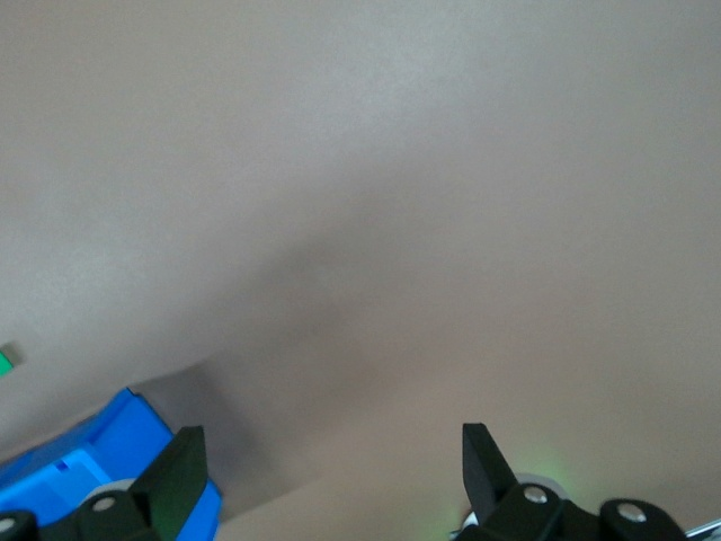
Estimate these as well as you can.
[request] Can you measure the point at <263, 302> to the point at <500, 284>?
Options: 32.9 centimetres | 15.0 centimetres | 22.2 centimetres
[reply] 32.9 centimetres
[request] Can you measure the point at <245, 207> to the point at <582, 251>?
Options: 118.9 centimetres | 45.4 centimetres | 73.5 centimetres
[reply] 45.4 centimetres
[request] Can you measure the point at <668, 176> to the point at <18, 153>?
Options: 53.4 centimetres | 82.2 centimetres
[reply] 82.2 centimetres
